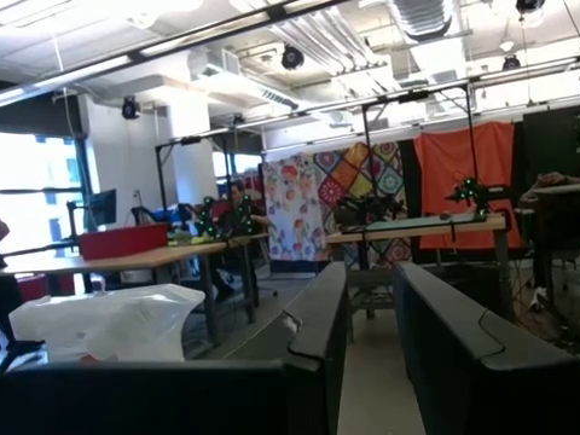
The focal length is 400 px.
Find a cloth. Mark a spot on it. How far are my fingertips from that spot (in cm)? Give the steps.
Where the fingertips would meet: pixel (381, 283), depth ≈ 10.9 cm
Cloth: pixel (294, 213), depth ≈ 527.2 cm
Ahead = object depth − fingertip depth = 527.2 − 10.9 = 516.3 cm
Right of the fingertips ≈ -65.6 cm
Down from the fingertips ≈ -5.3 cm
Distance = √(ahead² + right² + down²) = √(516.3² + (-65.6)² + (-5.3)²) = 520.5 cm
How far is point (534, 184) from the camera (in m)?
2.710
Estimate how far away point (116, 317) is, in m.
0.173
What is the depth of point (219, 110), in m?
5.762
